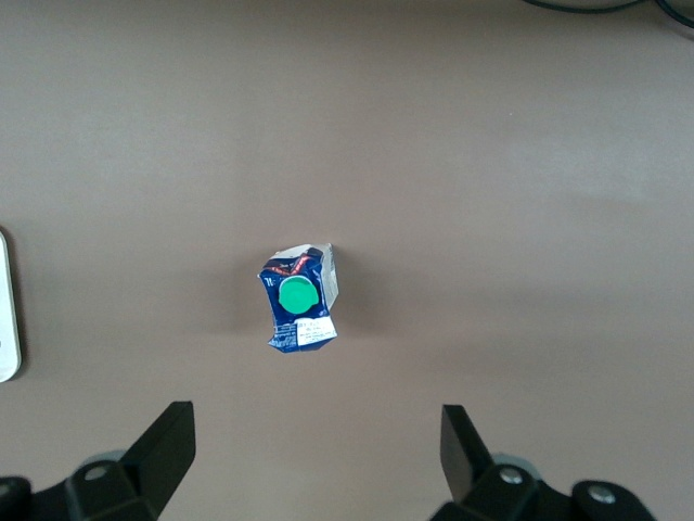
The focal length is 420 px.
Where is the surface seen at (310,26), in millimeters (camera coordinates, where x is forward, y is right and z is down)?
(523, -49, -295)

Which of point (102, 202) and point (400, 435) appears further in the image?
point (400, 435)

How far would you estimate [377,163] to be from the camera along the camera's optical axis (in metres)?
0.55

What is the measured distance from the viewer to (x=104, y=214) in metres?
0.55

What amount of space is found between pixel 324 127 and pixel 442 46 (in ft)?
0.60

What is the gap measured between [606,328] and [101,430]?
0.72 meters

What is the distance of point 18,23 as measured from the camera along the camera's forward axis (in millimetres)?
514

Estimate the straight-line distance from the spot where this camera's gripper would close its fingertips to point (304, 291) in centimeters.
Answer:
20.9

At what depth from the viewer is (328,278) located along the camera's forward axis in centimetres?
44.3

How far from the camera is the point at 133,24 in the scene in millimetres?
517

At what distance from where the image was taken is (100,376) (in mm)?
575

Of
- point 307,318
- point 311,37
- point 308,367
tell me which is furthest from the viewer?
point 308,367

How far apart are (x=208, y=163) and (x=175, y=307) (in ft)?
0.65

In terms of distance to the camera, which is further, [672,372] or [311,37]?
[672,372]

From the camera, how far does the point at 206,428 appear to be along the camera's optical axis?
58.9 cm

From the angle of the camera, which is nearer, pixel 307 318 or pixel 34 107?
pixel 307 318

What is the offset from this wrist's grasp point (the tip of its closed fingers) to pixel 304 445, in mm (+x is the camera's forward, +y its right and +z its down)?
(433, -54, 202)

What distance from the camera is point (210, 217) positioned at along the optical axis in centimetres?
55.1

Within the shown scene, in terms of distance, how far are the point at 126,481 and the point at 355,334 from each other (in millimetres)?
476

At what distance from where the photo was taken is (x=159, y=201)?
0.55 meters

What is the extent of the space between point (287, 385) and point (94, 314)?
10.98 inches

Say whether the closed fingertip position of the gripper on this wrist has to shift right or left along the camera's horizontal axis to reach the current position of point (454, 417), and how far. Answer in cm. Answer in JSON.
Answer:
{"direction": "right", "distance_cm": 4.5}

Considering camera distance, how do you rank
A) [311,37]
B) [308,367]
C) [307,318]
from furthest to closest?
1. [308,367]
2. [311,37]
3. [307,318]

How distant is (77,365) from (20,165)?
0.897ft

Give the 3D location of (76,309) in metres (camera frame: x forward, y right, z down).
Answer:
(0.562, -0.369, 0.065)

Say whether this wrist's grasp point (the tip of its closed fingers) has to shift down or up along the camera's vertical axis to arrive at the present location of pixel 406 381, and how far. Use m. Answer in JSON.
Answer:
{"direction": "down", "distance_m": 0.107}

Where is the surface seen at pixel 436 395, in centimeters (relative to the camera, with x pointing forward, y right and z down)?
(59.1, 12.2, 18.8)
